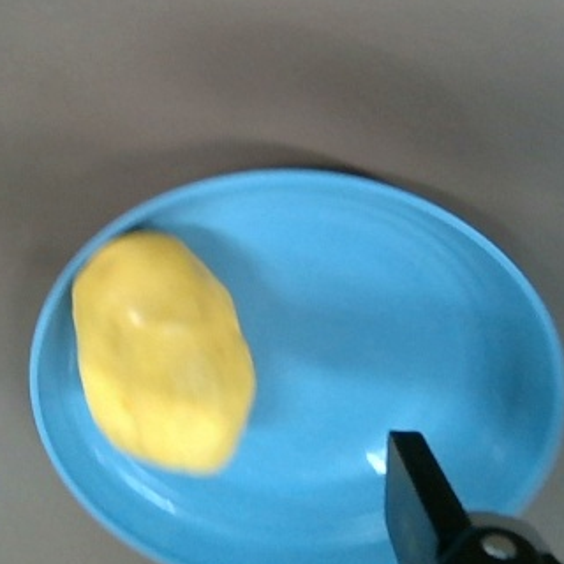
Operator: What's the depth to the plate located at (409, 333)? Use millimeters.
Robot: 259 millimeters, roughly.
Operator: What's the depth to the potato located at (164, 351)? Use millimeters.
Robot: 218 millimeters, roughly.
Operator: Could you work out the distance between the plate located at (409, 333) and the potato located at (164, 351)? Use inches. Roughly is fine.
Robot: That's roughly 4 inches.
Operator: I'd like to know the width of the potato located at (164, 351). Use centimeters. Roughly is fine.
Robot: About 6 centimeters.
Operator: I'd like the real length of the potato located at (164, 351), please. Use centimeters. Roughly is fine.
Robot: 9 centimeters or so.
